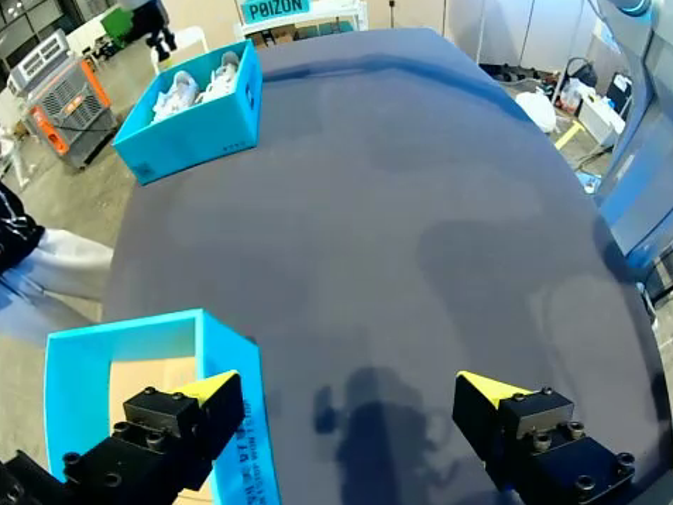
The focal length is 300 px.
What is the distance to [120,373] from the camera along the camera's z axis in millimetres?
364

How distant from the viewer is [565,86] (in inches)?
65.43

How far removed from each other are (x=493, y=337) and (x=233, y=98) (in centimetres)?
57.4

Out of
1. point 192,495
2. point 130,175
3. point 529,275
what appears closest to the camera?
point 192,495

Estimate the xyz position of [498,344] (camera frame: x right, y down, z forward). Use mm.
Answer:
(209, 119, 332)

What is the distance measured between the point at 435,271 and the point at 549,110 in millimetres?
1952

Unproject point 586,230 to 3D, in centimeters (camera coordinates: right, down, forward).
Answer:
(44.2, -4.4, 39.3)

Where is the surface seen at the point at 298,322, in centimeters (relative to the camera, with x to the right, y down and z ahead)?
(-5.1, 9.2, 38.5)

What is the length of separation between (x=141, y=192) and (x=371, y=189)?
0.524 m

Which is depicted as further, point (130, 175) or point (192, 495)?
point (130, 175)

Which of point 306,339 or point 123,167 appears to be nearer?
point 306,339

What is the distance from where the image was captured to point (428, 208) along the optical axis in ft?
1.482

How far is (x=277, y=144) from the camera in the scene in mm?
579

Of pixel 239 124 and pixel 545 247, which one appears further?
pixel 239 124

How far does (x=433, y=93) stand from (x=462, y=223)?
39.3 centimetres

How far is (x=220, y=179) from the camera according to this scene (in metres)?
0.549

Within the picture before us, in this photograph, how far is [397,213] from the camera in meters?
0.453

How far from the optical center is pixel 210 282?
433 millimetres

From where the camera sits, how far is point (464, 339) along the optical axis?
13.53 inches

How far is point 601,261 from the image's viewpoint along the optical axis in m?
0.360

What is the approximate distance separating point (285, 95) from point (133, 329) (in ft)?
2.138

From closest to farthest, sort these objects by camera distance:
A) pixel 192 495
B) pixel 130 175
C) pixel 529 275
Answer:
1. pixel 192 495
2. pixel 529 275
3. pixel 130 175

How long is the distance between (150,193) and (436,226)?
59.7cm
